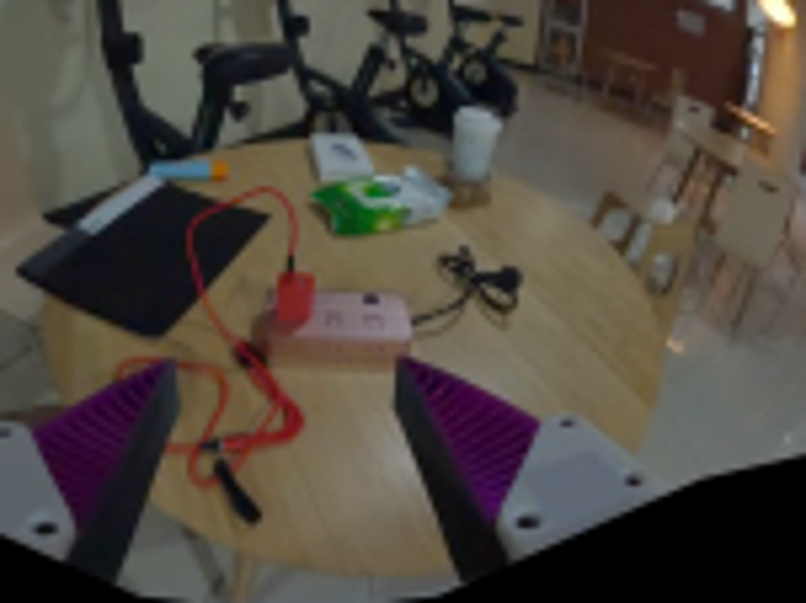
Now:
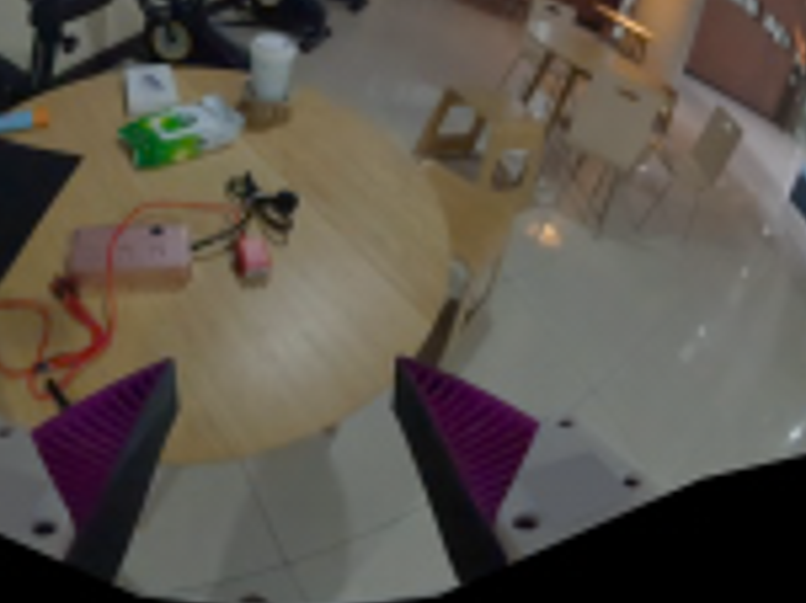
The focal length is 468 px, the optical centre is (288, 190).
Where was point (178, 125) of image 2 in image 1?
[380, 193]
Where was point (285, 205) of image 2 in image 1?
[509, 282]
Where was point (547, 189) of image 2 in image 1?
[689, 297]
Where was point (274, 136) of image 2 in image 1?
[478, 216]
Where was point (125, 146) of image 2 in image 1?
[319, 210]
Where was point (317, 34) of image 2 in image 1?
hidden
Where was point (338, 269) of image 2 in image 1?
[563, 356]
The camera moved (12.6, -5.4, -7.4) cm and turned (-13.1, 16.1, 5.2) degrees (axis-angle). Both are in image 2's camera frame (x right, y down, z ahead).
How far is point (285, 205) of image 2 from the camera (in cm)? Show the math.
Match in image 1: (509, 282)
Lens distortion: too large to triangulate
Depth by eye ~ 69.1 cm
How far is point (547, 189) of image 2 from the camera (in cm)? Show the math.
Match in image 1: (689, 297)
Lens distortion: too large to triangulate
Depth by eye ~ 234.4 cm
